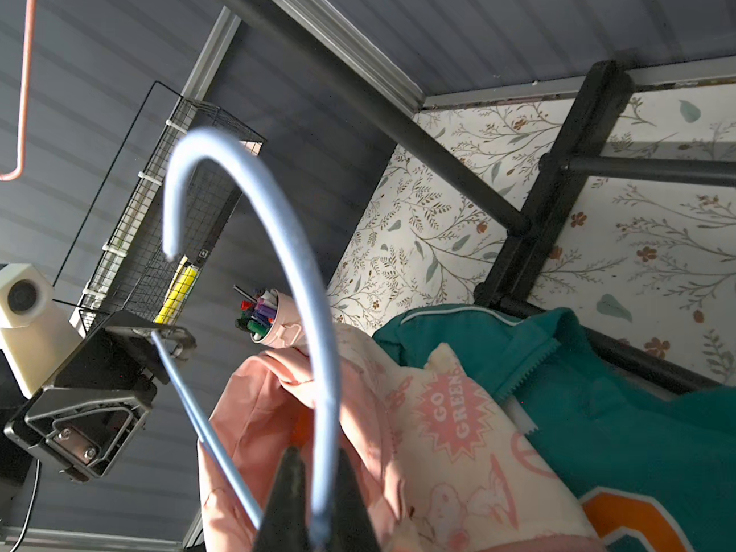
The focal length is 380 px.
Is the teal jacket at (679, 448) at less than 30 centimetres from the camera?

Yes

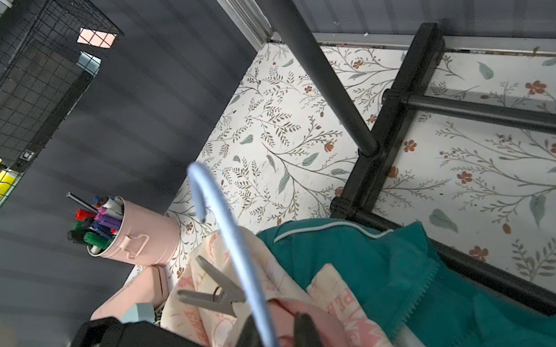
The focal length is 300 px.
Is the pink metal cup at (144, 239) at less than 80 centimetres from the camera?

Yes

